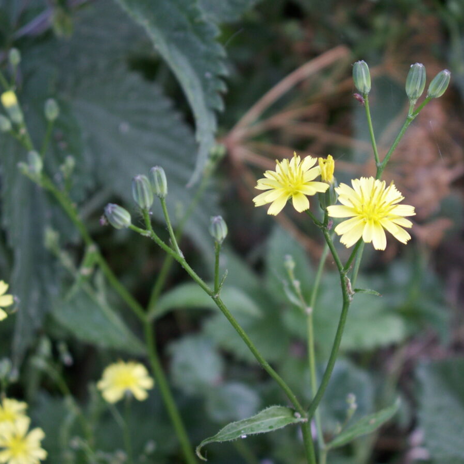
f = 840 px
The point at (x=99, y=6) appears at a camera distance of 25.2 cm.
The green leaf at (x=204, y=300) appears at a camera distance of 22.3 cm.
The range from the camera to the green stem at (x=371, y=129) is 16.0 cm.
